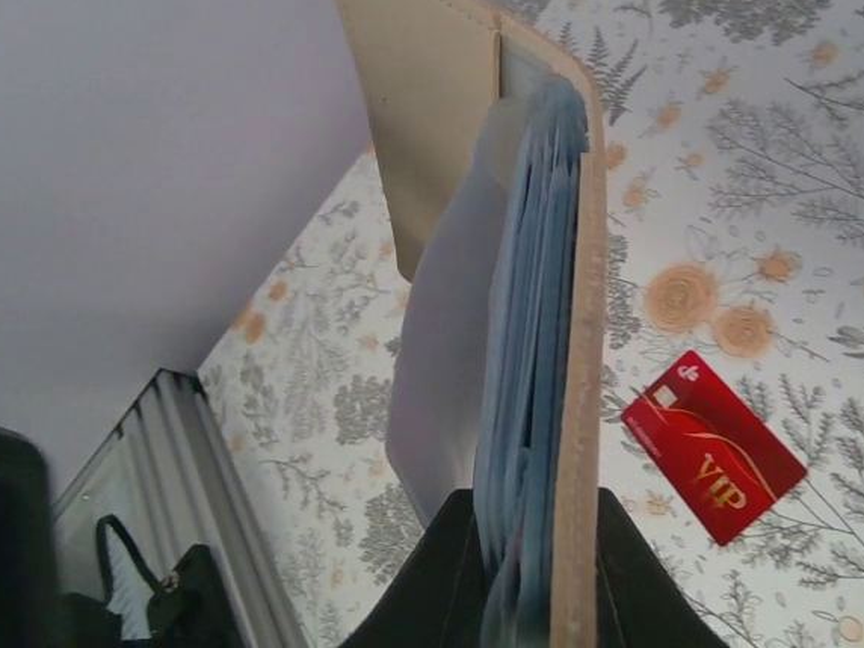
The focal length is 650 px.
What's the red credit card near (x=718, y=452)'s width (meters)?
Around 0.053 m across.
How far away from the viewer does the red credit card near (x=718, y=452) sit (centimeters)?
Approximately 31.7 cm.
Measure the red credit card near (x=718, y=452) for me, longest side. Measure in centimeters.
8.2 cm end to end.
